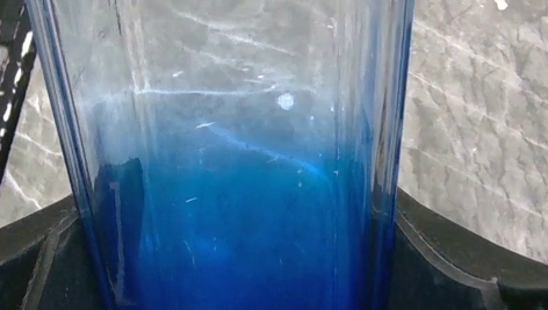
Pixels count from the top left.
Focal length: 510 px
Estimate depth: the spot at 510,42.
A) 10.8 inches B) 5.1 inches
A) 10.8 inches
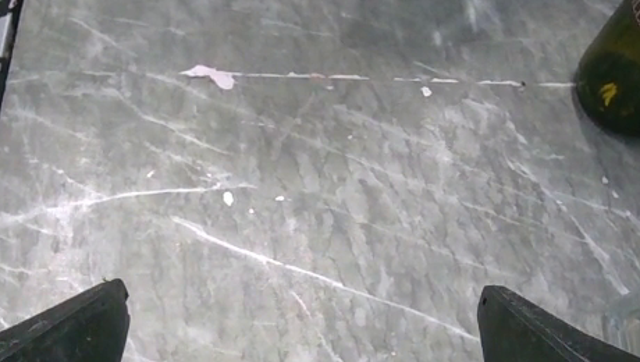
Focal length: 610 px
Estimate depth: the spot at 415,102.
A) 15.0 inches B) 9.3 inches
A) 15.0 inches
